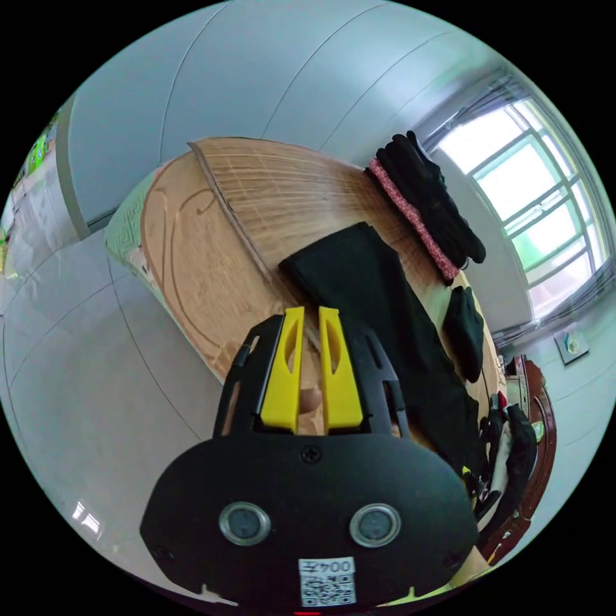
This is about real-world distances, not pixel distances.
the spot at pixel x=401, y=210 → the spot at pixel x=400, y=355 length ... 627 mm
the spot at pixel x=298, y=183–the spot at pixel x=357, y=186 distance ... 298 mm
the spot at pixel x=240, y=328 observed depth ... 224 mm
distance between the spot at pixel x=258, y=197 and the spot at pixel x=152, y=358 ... 686 mm
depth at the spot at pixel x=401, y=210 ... 607 mm
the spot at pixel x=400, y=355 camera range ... 277 mm
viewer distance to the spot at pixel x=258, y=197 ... 242 mm
